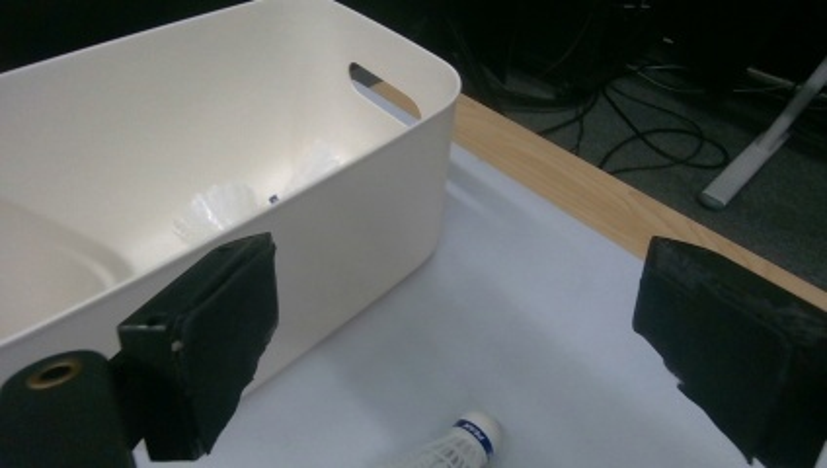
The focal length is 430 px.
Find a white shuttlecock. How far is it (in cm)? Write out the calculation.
Pixel: (225, 205)
Opposite edges: (174, 231), (253, 191)
Size in pixels = √((253 - 174)² + (231 - 191)²) = 89 px
Actual size ≈ 7.0 cm
Distance from the camera = focal length · actual size / size in pixels = 430 · 7.0 / 89 = 33.8 cm
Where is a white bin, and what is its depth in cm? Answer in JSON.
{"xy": [184, 108], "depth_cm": 30.6}
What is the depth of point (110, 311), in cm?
14.7
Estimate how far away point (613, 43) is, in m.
1.524
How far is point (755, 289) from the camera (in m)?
0.067
